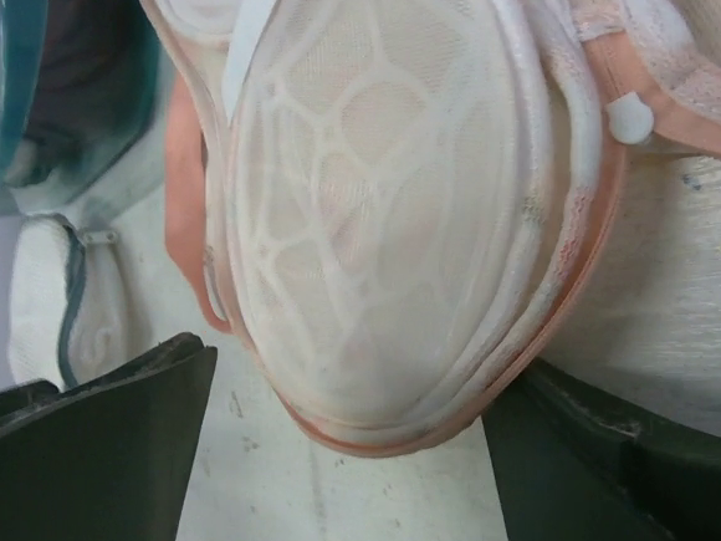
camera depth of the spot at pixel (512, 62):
10 centimeters
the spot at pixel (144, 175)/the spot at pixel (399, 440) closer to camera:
the spot at pixel (399, 440)
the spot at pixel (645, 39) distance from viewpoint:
10 centimeters
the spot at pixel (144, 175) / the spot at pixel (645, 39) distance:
31 centimeters
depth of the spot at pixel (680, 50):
10 centimeters
